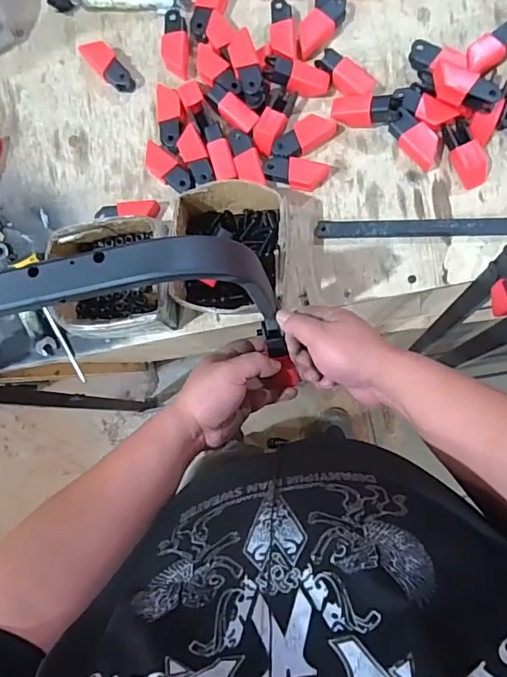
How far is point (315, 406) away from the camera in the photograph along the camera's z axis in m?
1.44

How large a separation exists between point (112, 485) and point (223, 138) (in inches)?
18.66

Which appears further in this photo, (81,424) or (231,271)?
(81,424)

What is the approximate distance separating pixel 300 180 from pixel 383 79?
0.619 ft

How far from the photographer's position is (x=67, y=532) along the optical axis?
374mm

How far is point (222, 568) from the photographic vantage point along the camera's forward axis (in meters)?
0.29

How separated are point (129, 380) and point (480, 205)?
3.685 feet

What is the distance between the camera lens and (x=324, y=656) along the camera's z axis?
237mm

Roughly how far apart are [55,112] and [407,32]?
1.692 ft

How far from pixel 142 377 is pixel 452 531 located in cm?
125.0

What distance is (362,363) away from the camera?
0.44m

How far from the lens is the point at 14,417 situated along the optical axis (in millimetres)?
1547

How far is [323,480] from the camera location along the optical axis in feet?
1.11

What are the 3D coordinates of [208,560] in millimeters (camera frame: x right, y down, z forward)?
(-28, 140, 301)

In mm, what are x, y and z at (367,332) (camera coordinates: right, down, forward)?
(105, -6, 445)

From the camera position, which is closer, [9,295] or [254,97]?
[9,295]

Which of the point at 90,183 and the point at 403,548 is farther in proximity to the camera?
the point at 90,183

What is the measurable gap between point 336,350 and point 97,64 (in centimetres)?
55.5

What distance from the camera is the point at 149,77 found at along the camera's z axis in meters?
0.71

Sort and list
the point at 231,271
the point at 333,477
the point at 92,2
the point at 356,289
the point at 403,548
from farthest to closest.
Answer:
the point at 92,2 > the point at 356,289 > the point at 231,271 > the point at 333,477 > the point at 403,548

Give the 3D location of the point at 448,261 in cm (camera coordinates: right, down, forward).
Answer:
(25.8, -10.2, 64.0)

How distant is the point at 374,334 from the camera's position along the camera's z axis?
0.44m

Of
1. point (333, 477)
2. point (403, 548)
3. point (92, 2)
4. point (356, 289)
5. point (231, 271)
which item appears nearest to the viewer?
point (403, 548)
